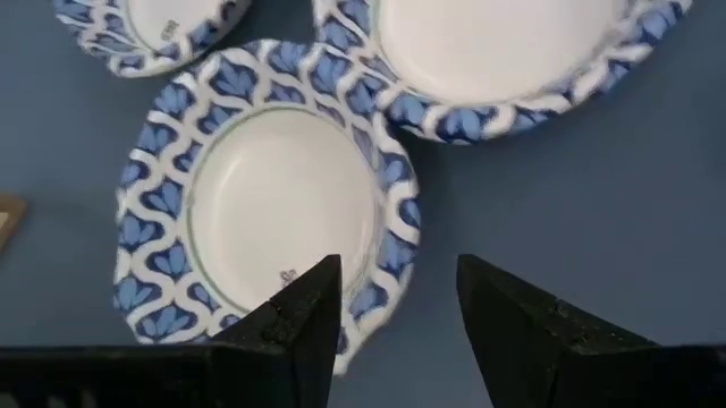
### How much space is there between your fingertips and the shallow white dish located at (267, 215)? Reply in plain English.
Around 14.7 cm to the shallow white dish located at (267, 215).

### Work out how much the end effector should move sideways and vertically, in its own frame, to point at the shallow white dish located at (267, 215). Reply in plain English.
The alignment correction needed for the shallow white dish located at (267, 215) in the gripper's own frame is 7.4 cm left and 3.1 cm down.

